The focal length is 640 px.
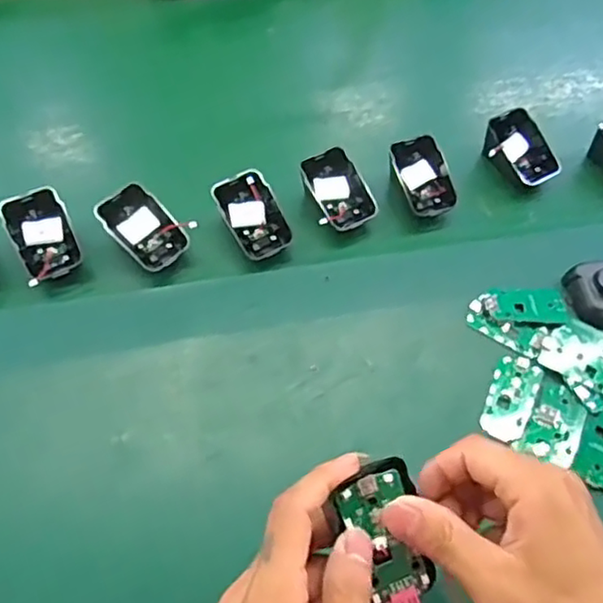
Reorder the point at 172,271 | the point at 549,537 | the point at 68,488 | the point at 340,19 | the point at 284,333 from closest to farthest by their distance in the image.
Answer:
the point at 549,537 < the point at 68,488 < the point at 284,333 < the point at 172,271 < the point at 340,19

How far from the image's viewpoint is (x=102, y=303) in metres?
0.512

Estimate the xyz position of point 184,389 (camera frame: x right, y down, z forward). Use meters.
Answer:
(-0.082, 0.062, 0.460)

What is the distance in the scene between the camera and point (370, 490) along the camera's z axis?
12.05 inches

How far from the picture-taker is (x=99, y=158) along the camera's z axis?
0.950 metres

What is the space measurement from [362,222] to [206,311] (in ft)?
0.478

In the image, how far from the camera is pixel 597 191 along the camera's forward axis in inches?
22.24

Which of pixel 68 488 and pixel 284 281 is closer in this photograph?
pixel 68 488

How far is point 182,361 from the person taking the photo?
47.2 cm

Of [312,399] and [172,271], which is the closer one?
[312,399]

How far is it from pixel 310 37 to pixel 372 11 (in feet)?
0.277

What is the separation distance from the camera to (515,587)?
27.4 cm

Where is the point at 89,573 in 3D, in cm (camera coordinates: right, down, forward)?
(-13.1, 16.8, 40.9)

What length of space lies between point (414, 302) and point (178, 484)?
0.216m

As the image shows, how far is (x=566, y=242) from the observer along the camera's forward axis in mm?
526

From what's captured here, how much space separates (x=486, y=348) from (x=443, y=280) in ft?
0.211

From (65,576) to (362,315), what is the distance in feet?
0.858

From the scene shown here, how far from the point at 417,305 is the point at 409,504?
0.215m

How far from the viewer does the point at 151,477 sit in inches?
17.16

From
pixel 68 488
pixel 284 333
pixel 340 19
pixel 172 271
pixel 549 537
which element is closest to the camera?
pixel 549 537

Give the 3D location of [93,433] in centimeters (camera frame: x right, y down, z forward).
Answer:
(-14.2, 9.0, 44.6)

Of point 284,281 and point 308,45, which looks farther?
point 308,45

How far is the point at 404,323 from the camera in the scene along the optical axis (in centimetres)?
48.4
